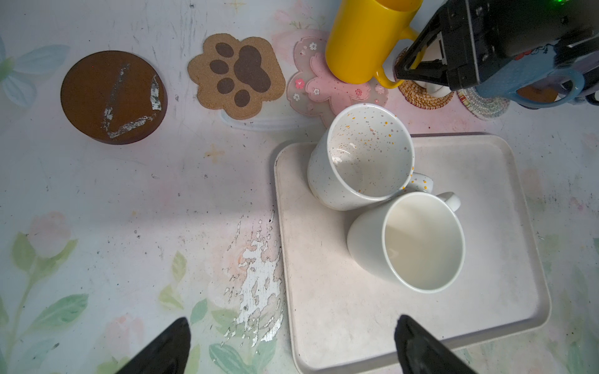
- Coming at the plain white mug located at (383, 248) from the side nearest the gripper: is that from the left or right in the image? Format: JSON
- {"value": "left"}
- Suppose a grasp at the current spot misses the speckled mug located at (360, 166). Seen from the camera, which side of the speckled mug located at (360, 166) did the empty grasp land on, left or right? Format: JSON
- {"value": "left"}
